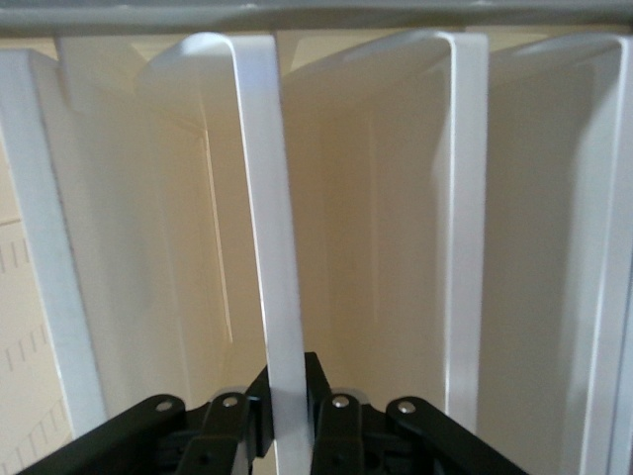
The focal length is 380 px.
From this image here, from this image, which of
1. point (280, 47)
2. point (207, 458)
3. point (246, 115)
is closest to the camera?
point (207, 458)

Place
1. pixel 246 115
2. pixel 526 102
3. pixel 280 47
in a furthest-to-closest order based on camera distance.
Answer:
pixel 526 102 → pixel 280 47 → pixel 246 115

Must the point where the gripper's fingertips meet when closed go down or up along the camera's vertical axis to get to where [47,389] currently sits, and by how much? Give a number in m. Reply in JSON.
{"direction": "down", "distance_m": 0.020}

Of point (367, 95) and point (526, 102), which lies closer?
point (526, 102)

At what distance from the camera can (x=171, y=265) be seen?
22.7cm

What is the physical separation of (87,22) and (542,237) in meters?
0.201

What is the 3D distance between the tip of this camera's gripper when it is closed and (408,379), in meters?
0.066

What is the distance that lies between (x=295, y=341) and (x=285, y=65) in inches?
4.02

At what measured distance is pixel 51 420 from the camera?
214mm

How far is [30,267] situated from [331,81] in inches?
7.20

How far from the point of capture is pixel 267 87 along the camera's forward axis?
106mm

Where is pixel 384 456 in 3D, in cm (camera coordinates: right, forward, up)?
(1.8, 10.6, -6.0)

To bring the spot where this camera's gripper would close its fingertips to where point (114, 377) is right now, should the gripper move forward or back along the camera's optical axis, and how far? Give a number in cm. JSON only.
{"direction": "back", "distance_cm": 2.9}

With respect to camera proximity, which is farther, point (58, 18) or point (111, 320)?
point (111, 320)

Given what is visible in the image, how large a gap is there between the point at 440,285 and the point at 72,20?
0.140 meters

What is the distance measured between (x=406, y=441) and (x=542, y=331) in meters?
0.124

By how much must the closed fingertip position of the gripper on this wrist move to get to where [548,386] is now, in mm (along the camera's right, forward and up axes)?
(126, 27, -11)

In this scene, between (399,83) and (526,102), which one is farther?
(526,102)

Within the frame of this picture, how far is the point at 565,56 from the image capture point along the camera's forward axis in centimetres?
15.0

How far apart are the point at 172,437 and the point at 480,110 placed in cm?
13.5

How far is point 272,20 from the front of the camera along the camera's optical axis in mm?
111

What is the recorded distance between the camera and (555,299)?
18.1cm

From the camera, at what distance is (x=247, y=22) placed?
0.364 feet

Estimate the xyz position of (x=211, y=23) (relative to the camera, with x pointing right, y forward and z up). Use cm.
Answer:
(-3.1, 11.0, 6.3)

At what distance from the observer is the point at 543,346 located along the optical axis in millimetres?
193

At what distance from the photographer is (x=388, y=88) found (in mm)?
187

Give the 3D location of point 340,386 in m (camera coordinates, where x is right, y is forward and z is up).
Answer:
(0.007, 0.131, -0.050)
